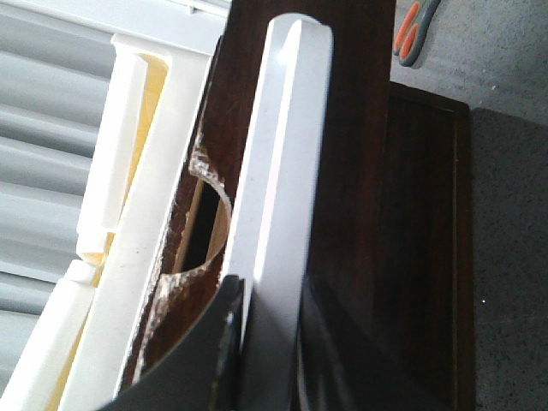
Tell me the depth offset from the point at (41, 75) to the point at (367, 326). -73.6 cm
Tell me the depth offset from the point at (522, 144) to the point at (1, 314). 41.1 cm
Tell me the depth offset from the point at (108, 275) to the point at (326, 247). -10.4 cm
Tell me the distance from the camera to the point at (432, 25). 46.3 cm
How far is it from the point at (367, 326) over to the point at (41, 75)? 93.9 cm
